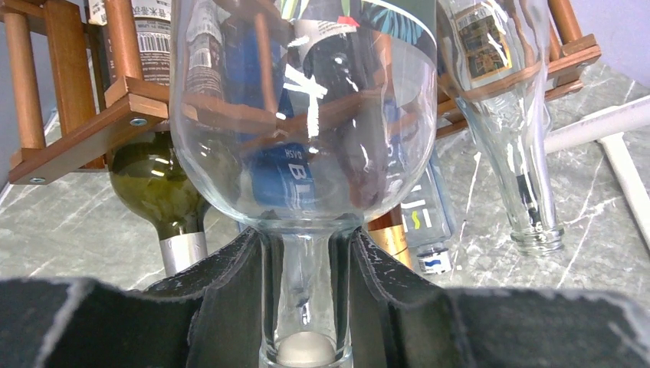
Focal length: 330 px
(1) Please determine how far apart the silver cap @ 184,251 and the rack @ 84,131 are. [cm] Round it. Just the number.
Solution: 9
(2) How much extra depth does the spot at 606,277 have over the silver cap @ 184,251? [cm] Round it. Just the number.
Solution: 29
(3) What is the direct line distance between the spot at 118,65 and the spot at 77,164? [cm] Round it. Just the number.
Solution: 8
